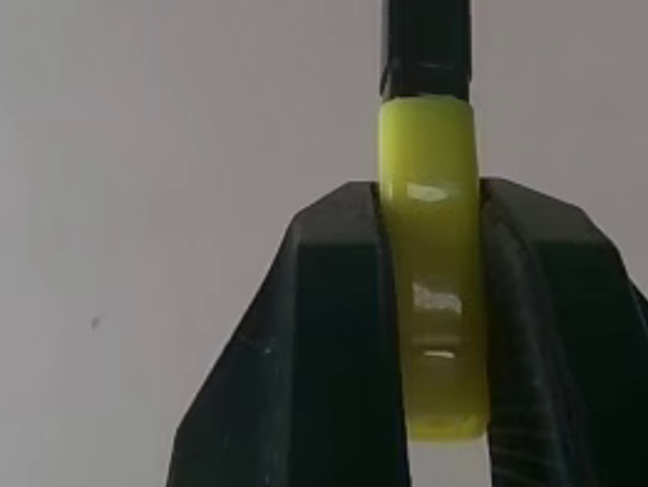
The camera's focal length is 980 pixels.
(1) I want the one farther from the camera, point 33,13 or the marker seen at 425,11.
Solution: point 33,13
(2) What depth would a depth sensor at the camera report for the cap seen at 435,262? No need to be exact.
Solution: 9 cm
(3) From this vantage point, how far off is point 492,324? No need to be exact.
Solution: 9 cm
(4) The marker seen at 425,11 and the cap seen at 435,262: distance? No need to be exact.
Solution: 3 cm
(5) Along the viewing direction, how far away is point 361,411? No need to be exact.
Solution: 7 cm
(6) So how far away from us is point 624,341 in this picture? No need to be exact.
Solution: 7 cm
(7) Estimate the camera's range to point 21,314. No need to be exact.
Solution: 24 cm
